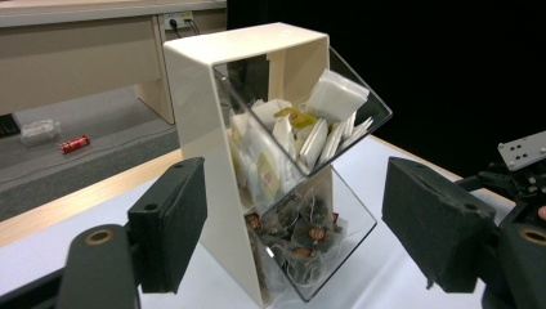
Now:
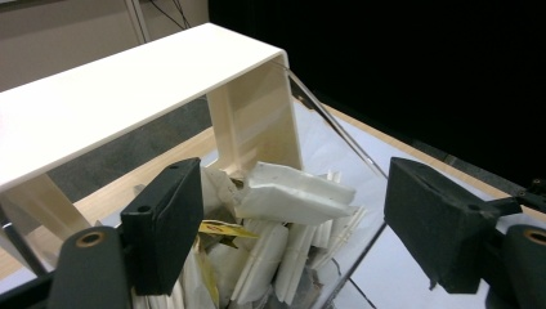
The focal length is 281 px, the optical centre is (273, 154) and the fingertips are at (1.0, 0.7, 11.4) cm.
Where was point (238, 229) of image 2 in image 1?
[304, 118]
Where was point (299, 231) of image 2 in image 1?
[334, 127]
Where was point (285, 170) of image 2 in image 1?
[336, 76]
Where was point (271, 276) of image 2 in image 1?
[319, 149]
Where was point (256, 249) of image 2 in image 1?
[313, 130]
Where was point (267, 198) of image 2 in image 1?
[326, 91]
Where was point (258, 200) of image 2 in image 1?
[321, 92]
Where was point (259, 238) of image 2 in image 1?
[315, 124]
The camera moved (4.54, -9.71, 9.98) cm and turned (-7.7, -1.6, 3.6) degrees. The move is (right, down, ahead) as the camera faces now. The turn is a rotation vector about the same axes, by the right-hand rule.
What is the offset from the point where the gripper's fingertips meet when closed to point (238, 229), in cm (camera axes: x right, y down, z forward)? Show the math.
Match in image 1: (304, 118)
Lens distortion: small
With the camera's turn undone = (304, 118) rotated by (7.7, 1.6, -3.6) degrees = (309, 76)
Shift in y = 76 - 229 = -153 px
Pixels from centre = 76 - 154 = -78 px
Depth = (focal length * move down - pixels from centre * move ahead) / shift = (281 * (-9.71) - (-78) * 9.98) / (-153) = (-2728.51 - (-778.44)) / (-153) = -1950.07 / (-153) = 12.7 cm
Right of the camera = (x - centre x) * depth / focal length = (238 - 273) * 12.7 / 281 = -1.6 cm
Down from the camera = (y - centre y) * depth / focal length = (229 - 154) * 12.7 / 281 = 3.4 cm
From the fingertips = (right, down, depth) - fingertips = (-1.6, 3.4, 12.7) - (1.0, 0.7, 11.4) = (-2.6, 2.7, 1.3) cm
Would closing now pinch that exact spot? no
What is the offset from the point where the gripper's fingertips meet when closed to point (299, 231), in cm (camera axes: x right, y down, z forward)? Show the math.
Match in image 1: (334, 127)
Lens distortion: small
With the camera's turn undone = (334, 127) rotated by (7.7, 1.6, -3.6) degrees = (341, 84)
Shift in y = 84 - 231 = -147 px
Pixels from centre = 84 - 154 = -70 px
Depth = (focal length * move down - pixels from centre * move ahead) / shift = (281 * (-9.71) - (-70) * 9.98) / (-147) = (-2728.51 - (-698.6)) / (-147) = -2029.91 / (-147) = 13.8 cm
Right of the camera = (x - centre x) * depth / focal length = (299 - 273) * 13.8 / 281 = 1.3 cm
Down from the camera = (y - centre y) * depth / focal length = (231 - 154) * 13.8 / 281 = 3.8 cm
From the fingertips = (right, down, depth) - fingertips = (1.3, 3.8, 13.8) - (1.0, 0.7, 11.4) = (0.3, 3.1, 2.4) cm
Would closing now pinch that exact spot? no
